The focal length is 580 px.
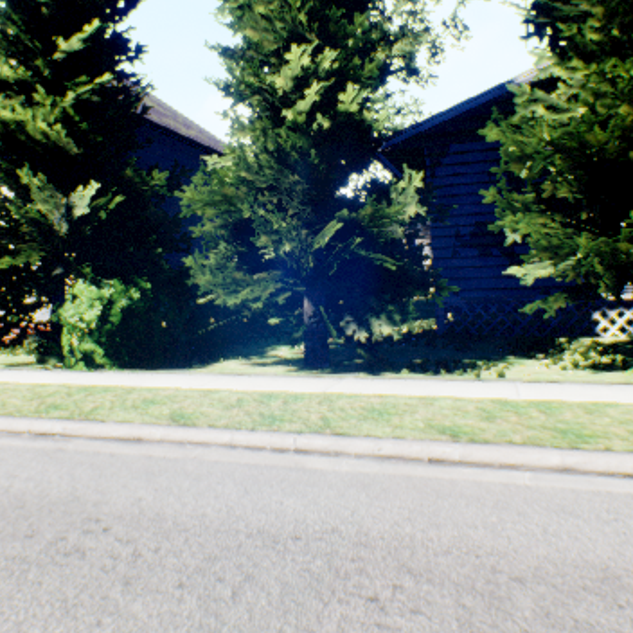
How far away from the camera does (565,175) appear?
819 cm

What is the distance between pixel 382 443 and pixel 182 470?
160 centimetres

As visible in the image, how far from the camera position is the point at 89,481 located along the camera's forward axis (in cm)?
451

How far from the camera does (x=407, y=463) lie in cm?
482

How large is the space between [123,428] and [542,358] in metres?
7.39

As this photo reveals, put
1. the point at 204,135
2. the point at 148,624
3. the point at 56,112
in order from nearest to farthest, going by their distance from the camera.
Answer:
the point at 148,624
the point at 56,112
the point at 204,135

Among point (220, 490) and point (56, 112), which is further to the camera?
point (56, 112)

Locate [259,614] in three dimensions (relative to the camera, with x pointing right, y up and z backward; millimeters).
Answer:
(-250, -1230, -2705)

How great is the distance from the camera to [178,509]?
391 cm

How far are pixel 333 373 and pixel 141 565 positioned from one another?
6.45 meters

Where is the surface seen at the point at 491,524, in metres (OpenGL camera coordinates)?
(1.00, -1.15, -3.61)

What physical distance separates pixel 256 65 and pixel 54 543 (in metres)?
7.80

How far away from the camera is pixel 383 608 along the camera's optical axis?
2739mm

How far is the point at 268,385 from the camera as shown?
7.87 m

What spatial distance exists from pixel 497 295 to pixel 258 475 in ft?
30.2

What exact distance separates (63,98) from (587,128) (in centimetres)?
977

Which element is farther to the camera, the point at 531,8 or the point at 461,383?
the point at 531,8

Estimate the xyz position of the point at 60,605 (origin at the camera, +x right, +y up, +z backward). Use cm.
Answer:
(-115, -125, -279)

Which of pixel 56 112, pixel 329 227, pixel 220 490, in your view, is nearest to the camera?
pixel 220 490

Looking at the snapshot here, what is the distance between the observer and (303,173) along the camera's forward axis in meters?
9.05

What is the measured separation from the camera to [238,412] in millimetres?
6215

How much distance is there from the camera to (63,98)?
1111 centimetres

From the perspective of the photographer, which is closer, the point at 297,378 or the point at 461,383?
the point at 461,383
